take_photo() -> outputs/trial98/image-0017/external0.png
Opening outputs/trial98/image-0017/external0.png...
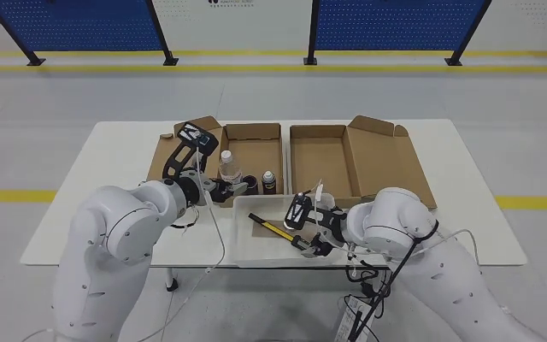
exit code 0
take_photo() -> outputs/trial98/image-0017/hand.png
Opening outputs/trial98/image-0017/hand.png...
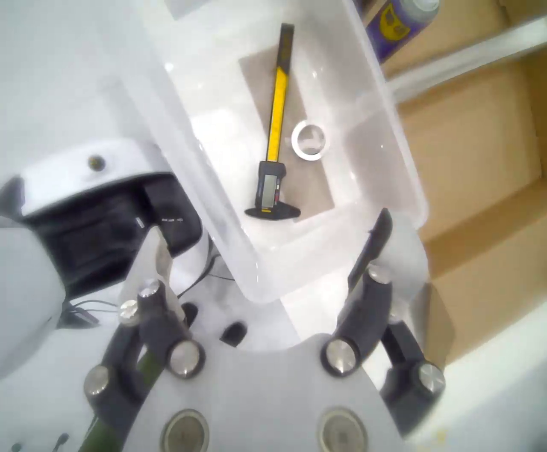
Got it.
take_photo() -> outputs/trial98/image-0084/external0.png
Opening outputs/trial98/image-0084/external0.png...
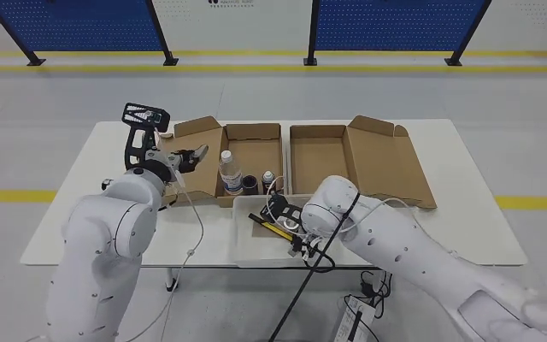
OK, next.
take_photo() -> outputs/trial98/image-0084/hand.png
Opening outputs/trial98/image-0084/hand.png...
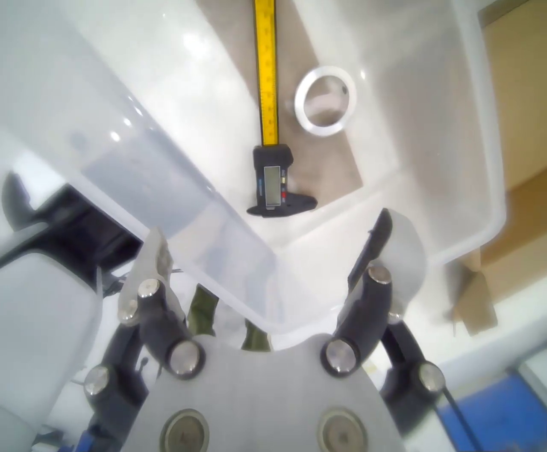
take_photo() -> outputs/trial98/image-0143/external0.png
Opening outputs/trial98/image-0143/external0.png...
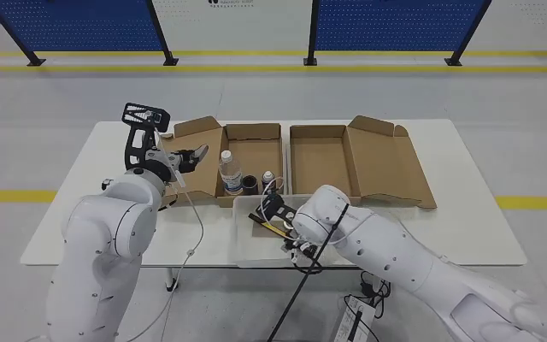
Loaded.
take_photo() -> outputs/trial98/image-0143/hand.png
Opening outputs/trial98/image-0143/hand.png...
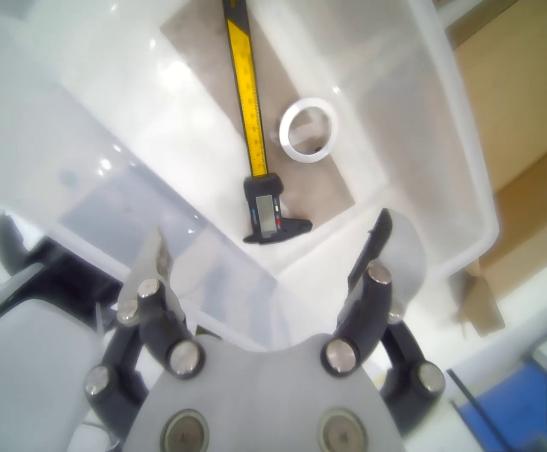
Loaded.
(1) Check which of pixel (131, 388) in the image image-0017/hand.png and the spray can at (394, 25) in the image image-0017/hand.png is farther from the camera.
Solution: spray can at (394, 25) in the image image-0017/hand.png
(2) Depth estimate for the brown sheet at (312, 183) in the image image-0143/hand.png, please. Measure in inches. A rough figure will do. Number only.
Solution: 8
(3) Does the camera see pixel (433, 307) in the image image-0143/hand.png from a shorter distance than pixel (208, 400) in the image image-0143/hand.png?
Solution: No.
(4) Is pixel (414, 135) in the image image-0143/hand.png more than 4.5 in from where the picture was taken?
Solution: Yes.
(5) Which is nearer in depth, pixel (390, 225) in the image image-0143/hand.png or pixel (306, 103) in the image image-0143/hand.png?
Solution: pixel (390, 225) in the image image-0143/hand.png
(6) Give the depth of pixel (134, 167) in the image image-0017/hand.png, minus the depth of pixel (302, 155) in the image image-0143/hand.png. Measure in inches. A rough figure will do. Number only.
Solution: 18
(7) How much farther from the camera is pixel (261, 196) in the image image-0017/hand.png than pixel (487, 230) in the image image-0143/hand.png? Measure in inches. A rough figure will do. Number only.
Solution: 5
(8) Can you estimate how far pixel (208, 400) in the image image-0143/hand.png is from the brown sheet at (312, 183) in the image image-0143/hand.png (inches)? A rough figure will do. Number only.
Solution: 7
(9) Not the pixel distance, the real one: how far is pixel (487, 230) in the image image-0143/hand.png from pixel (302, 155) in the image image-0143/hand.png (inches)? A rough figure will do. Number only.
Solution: 6
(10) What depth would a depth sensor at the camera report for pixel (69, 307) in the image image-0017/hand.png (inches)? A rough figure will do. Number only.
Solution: 26
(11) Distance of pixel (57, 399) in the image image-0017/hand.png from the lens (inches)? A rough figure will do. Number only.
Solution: 45
